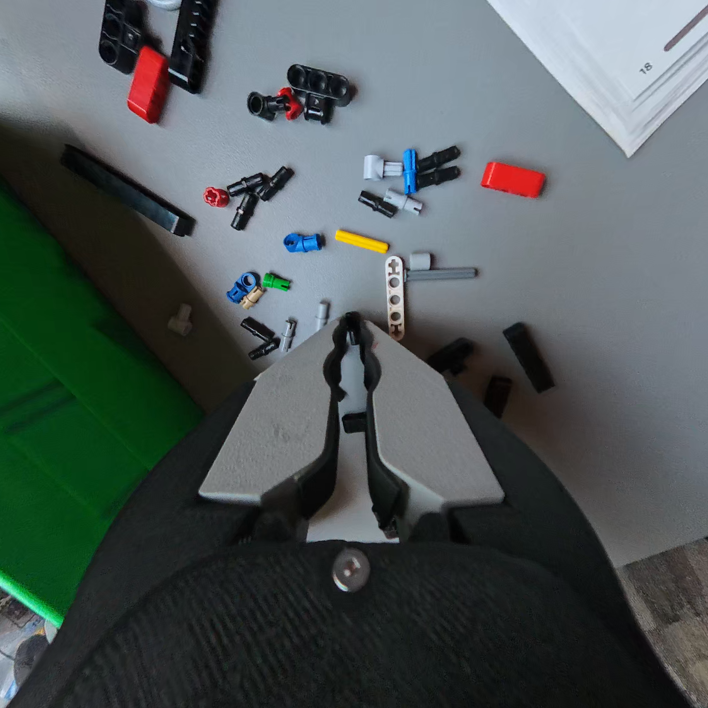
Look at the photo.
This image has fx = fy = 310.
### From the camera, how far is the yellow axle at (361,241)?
By my estimate, the yellow axle at (361,241) is 13.5 cm from the camera.

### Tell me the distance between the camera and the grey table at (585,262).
The z-distance from the camera to the grey table at (585,262) is 13.6 cm.

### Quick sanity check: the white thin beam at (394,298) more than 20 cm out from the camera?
nope

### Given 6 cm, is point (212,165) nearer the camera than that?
nope

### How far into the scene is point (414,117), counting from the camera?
The picture puts point (414,117) at a depth of 12.1 cm.

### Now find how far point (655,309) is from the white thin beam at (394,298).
The distance of the white thin beam at (394,298) from point (655,309) is about 11.8 cm.

